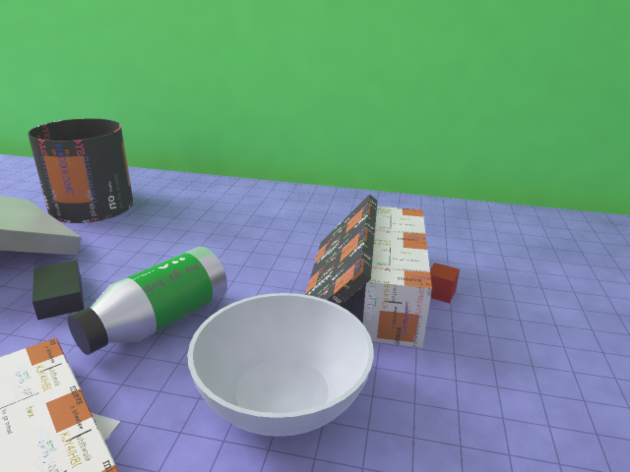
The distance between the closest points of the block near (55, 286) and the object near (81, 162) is 11.8 cm.
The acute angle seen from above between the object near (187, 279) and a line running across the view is 49 deg.
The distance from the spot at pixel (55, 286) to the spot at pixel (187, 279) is 11.8 cm.
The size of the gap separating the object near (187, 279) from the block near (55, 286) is 3.7 cm.
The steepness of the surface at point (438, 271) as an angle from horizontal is 1 deg.
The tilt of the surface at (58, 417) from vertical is 90 deg.
